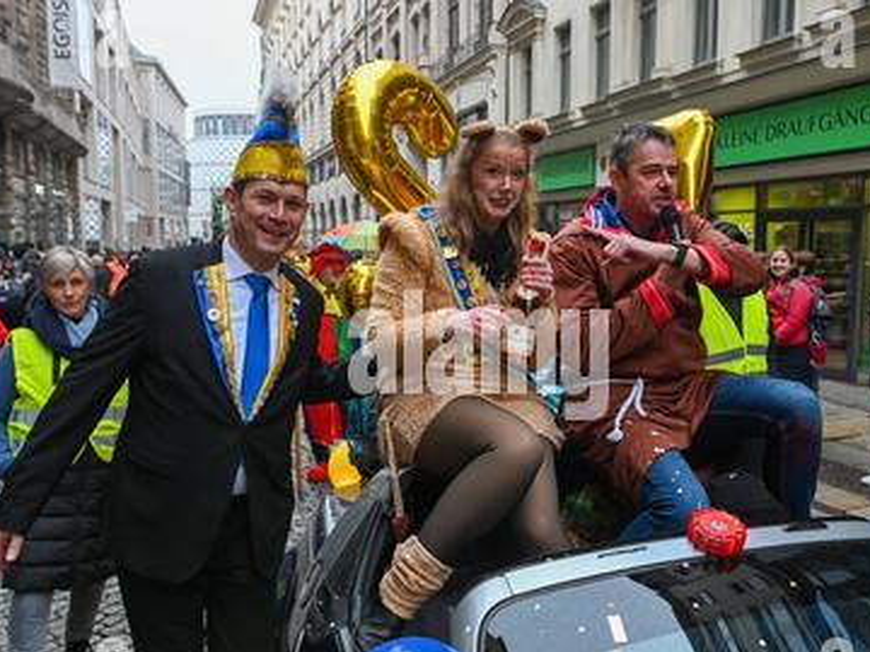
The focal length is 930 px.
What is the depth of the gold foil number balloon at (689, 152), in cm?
301.0
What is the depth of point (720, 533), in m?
1.874
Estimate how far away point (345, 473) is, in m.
3.138
